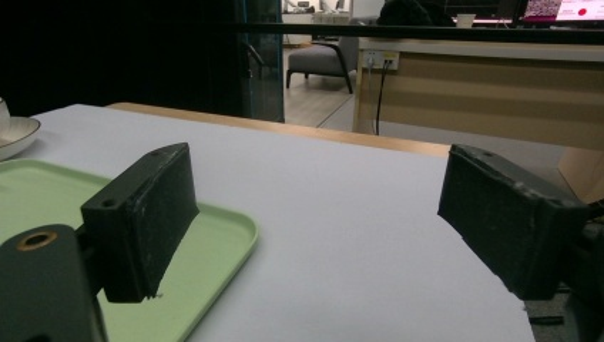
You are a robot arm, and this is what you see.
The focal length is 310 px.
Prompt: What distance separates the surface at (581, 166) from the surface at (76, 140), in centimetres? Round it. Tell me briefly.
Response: Between the surface at (581, 166) and the surface at (76, 140), the distance is 211 centimetres.

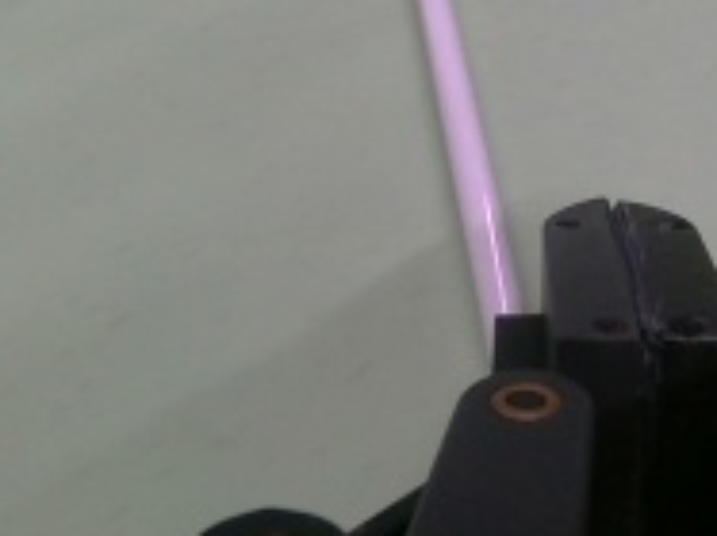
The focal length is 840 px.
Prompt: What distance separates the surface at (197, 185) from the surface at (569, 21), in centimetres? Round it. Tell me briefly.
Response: Between the surface at (197, 185) and the surface at (569, 21), the distance is 6 centimetres.

